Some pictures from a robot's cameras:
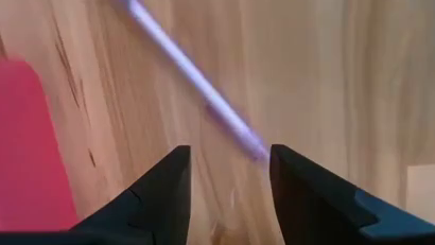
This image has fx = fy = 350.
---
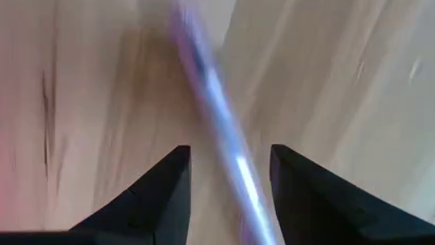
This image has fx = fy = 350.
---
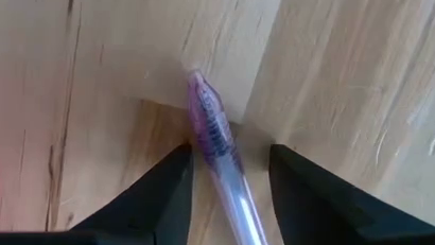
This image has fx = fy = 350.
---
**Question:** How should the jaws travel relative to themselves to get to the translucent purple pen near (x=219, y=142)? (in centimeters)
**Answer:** left 0.6 centimeters, up 0.8 centimeters, back 0.5 centimeters

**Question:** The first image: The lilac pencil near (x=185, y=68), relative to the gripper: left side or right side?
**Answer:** left

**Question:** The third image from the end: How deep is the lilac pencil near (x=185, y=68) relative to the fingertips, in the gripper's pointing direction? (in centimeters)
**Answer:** 8.7 centimeters

